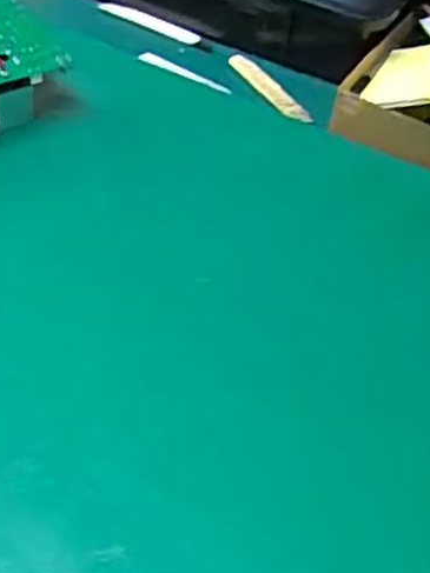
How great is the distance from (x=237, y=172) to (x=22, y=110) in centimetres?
18.9

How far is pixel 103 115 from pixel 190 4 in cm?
22.4

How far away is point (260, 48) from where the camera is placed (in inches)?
30.96

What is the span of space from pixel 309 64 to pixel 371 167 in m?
0.198

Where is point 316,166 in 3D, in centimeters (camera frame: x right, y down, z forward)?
(8.9, -10.2, 64.0)

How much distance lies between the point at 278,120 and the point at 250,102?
0.033 m

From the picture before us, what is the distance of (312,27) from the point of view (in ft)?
2.416

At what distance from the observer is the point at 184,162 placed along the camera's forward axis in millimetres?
652

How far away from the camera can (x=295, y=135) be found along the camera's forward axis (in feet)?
2.154

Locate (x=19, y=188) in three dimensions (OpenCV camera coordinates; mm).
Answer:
(-169, -81, 631)

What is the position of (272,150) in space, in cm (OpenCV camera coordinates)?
(5.2, -11.8, 65.0)

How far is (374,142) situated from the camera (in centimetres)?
64.1

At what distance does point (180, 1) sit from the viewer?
2.650ft

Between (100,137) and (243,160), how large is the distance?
0.128 metres

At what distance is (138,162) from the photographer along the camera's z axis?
2.152 ft

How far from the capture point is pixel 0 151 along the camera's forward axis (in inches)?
24.68

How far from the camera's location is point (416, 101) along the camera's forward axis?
2.084 ft
